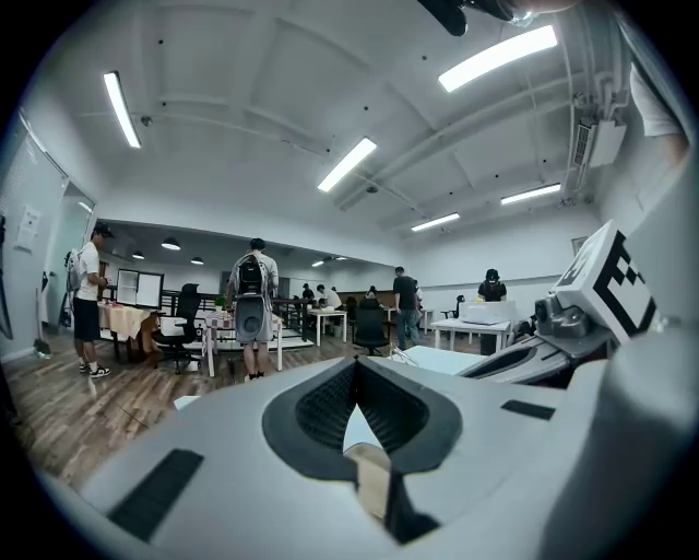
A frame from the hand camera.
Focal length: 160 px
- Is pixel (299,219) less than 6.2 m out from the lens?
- yes
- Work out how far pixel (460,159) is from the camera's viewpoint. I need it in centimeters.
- 215.3 cm or so.
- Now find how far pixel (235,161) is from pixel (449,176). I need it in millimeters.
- Roughly 4187 mm in a straight line.
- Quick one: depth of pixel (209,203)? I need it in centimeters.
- It's roughly 225.2 cm from the lens.
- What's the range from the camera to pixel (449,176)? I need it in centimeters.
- Somewhere near 262.8 cm.
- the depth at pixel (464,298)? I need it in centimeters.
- The camera is 394.0 cm from pixel (464,298).
